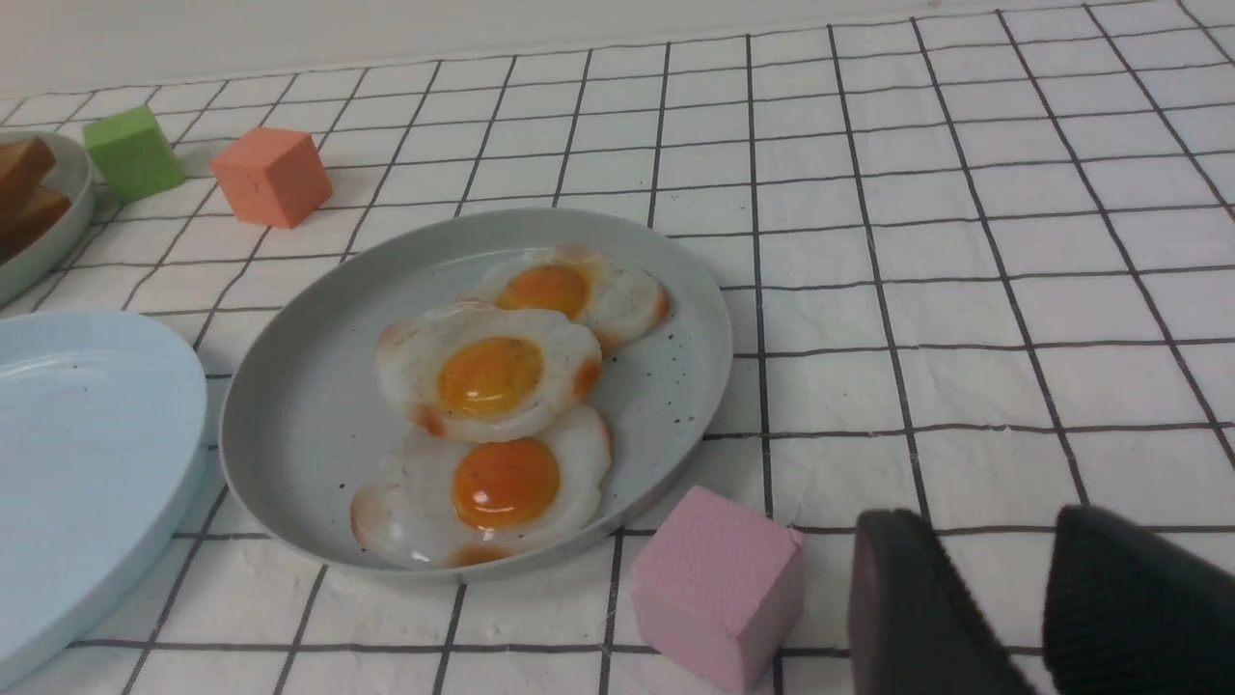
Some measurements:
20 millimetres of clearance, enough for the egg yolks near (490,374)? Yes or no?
no
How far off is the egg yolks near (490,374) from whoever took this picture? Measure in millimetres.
318 millimetres
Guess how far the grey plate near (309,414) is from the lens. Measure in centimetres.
33.8 centimetres
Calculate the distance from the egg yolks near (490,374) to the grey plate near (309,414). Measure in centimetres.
7.7 centimetres
